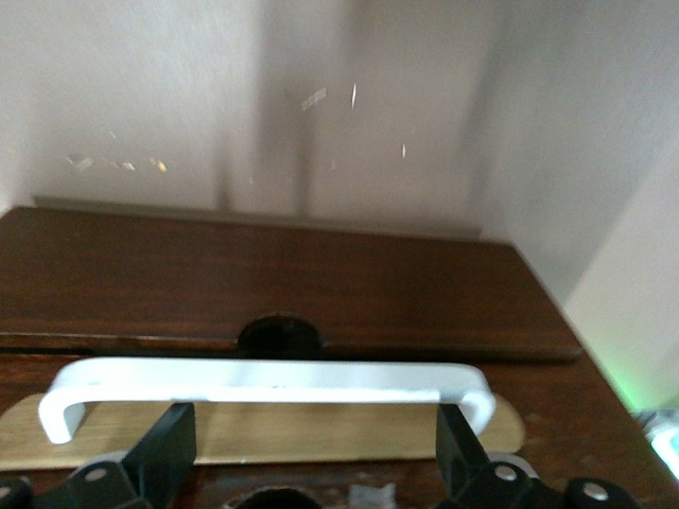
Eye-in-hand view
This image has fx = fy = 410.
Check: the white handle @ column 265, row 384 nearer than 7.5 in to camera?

yes

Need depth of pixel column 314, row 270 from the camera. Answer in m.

0.238 m

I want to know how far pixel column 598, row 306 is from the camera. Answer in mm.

363 mm

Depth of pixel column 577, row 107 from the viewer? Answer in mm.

251 mm

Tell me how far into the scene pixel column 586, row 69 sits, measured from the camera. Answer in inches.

9.4 in

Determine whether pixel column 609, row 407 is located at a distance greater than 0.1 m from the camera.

yes

